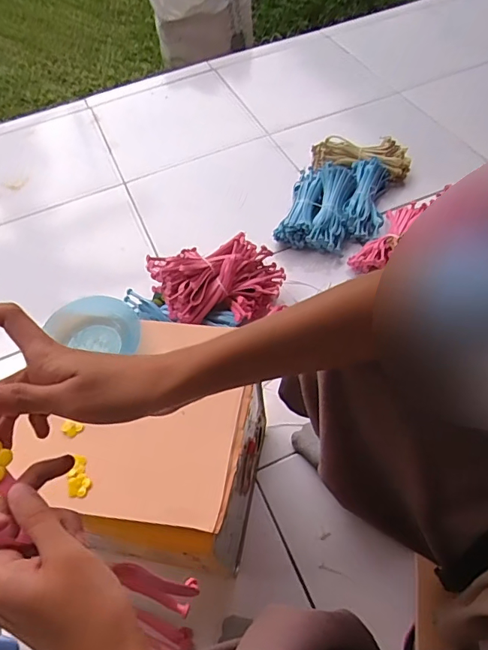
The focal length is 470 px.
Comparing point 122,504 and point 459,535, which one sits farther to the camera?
point 122,504

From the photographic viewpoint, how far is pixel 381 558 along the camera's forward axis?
2.121 ft

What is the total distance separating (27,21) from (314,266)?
6.938 ft

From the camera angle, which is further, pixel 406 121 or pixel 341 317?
pixel 406 121

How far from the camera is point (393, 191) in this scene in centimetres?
103.2

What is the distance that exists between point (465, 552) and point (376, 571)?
244 millimetres

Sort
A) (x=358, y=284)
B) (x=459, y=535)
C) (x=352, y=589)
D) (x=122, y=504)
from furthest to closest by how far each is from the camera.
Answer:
1. (x=352, y=589)
2. (x=122, y=504)
3. (x=459, y=535)
4. (x=358, y=284)

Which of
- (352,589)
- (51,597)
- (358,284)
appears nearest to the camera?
(51,597)

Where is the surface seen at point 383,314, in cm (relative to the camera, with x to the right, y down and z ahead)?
(9.5, -0.7, 32.3)

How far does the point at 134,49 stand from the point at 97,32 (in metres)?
0.235

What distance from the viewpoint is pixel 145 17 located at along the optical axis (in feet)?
6.977

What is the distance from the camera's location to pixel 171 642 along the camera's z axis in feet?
1.958

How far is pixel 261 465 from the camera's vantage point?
2.393 ft

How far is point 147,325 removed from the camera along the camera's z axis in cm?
58.7

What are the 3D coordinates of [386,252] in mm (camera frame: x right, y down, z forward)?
(264, -134, 875)

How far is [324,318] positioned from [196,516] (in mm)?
259

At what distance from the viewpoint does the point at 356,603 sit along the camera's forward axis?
619 mm

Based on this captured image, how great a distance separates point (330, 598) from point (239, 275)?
517 mm

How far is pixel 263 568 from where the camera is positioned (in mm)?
644

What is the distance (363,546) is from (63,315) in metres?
0.513

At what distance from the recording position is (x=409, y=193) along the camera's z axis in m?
1.041

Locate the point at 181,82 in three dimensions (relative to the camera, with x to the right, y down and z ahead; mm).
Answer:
(-183, -710, 1378)

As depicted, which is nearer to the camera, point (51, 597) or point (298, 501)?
point (51, 597)
